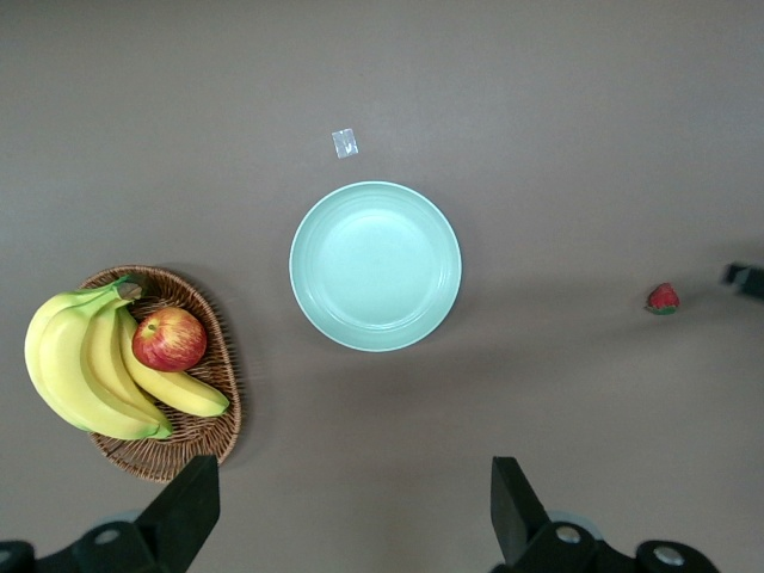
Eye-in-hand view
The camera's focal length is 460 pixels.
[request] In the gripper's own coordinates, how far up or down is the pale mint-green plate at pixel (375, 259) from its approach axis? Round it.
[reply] Up by 7 cm.
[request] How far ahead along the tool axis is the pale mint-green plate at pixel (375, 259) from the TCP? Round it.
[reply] 39 cm.
